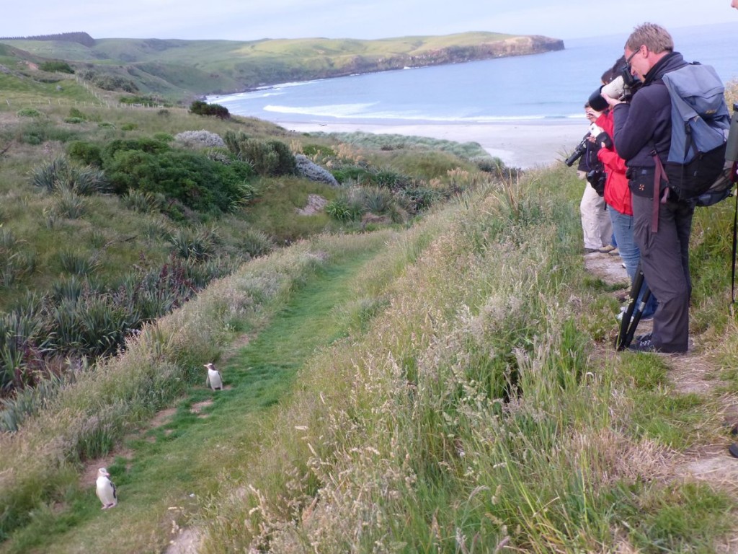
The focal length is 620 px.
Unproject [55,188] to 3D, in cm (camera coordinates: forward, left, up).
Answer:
(1534, 772, 217)

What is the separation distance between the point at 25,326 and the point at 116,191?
9438mm

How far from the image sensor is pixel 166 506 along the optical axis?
447 centimetres

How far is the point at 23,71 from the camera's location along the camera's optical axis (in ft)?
153

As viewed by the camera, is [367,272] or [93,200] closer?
[367,272]

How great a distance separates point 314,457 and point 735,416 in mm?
2343

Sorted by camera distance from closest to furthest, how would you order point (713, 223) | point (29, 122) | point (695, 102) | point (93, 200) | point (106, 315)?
point (695, 102) → point (713, 223) → point (106, 315) → point (93, 200) → point (29, 122)

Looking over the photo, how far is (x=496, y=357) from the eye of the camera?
395cm

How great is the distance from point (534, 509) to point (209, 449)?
134 inches

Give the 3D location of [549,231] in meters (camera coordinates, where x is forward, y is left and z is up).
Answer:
(6.64, -1.92, 0.48)

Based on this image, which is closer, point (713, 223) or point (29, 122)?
point (713, 223)

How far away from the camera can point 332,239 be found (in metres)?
16.2

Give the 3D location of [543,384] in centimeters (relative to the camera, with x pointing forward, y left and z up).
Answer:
(336, -94, -58)

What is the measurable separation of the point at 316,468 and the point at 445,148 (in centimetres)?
4095

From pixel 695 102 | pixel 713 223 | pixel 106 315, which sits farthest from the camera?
pixel 106 315

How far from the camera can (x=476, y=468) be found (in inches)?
121

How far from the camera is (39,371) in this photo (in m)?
7.31

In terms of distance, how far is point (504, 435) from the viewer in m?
3.06

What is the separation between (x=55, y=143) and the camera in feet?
66.0

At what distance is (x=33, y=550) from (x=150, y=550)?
90 centimetres

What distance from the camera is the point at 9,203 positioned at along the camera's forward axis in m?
13.4

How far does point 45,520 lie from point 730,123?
517 centimetres

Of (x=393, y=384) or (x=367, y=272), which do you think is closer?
(x=393, y=384)
